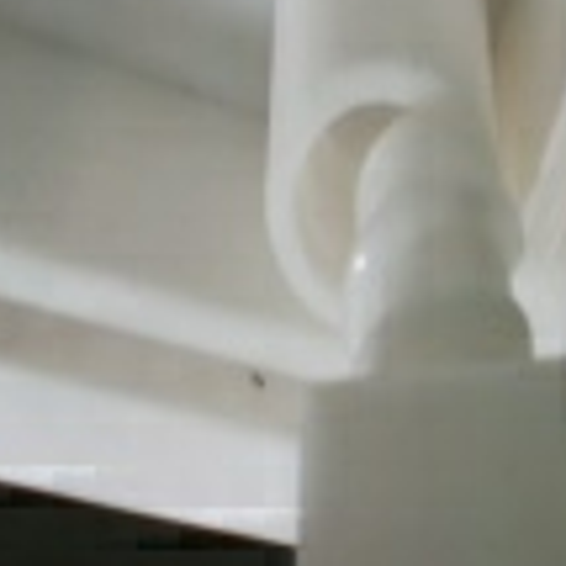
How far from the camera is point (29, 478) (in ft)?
0.496

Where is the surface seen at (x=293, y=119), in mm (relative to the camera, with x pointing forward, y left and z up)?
(107, -1, 12)

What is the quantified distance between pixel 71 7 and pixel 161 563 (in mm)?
106

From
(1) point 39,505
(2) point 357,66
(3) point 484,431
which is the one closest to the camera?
(3) point 484,431

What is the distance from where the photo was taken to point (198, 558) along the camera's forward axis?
0.216 metres

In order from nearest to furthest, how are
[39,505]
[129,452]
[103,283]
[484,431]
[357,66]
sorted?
[484,431] < [357,66] < [103,283] < [129,452] < [39,505]

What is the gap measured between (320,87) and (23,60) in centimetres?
5.4

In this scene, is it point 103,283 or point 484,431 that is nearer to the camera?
point 484,431

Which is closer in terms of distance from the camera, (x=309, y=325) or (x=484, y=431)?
(x=484, y=431)

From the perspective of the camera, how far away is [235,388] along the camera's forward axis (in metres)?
0.145

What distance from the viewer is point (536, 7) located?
114mm

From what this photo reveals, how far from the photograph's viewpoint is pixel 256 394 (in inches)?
5.72

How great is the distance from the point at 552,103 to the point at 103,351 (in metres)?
0.075

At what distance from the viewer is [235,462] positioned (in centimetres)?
14.7

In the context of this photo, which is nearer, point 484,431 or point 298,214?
point 484,431

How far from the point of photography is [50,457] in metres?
0.148

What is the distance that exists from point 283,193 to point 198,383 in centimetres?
3.8

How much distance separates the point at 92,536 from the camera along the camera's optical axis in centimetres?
21.4

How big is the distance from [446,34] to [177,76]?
5.0 cm

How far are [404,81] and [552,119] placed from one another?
0.070 ft

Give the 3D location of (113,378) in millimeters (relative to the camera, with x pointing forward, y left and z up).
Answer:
(140, 27, -9)

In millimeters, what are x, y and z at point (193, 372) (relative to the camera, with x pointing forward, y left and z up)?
(144, 15, -9)

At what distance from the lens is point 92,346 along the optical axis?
0.141 metres
